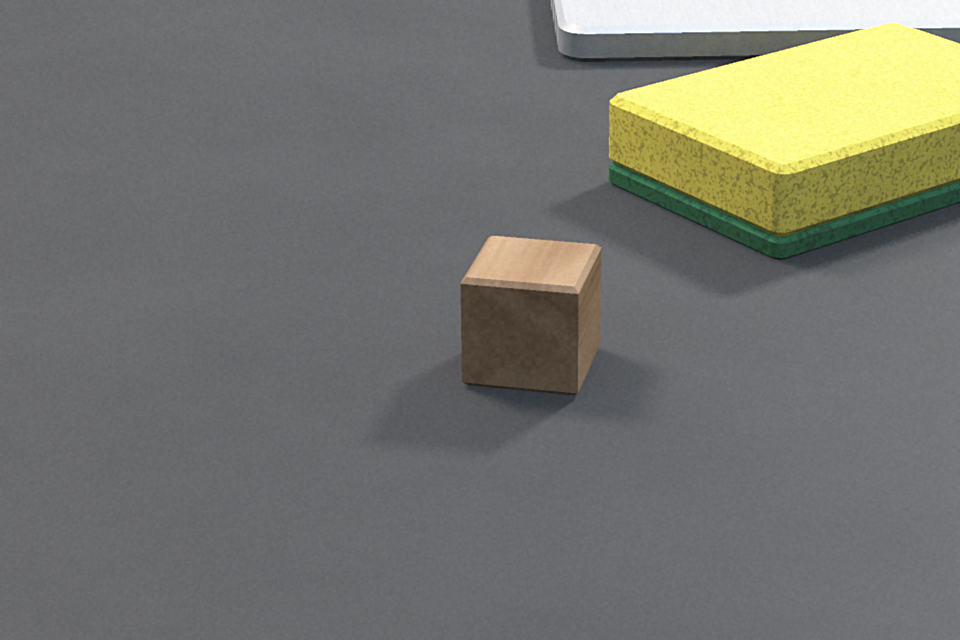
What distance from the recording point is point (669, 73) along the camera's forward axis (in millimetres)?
752

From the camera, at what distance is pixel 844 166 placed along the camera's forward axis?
617 millimetres

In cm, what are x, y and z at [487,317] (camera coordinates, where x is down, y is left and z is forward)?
(-0.1, -0.2, 54.3)

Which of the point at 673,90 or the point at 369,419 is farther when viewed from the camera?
the point at 673,90

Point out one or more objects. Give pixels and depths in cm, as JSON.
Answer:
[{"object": "cube", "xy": [531, 315], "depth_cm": 54.0}]

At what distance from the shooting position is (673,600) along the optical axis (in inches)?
18.33

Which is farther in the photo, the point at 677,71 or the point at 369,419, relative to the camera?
the point at 677,71

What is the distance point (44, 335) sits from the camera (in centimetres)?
58.0

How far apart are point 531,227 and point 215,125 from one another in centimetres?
12.3

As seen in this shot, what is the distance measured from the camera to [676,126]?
0.636m

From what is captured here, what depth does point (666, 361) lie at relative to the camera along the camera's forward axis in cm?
56.3

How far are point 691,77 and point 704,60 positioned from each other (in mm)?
97

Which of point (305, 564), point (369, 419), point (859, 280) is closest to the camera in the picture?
point (305, 564)

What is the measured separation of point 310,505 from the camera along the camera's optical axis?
0.502 m

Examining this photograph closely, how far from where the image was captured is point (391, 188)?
66.5cm

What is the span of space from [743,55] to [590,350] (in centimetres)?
23.1

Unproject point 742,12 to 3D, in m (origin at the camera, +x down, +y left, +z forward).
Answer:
(-0.099, -0.084, 0.769)

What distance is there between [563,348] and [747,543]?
77 mm
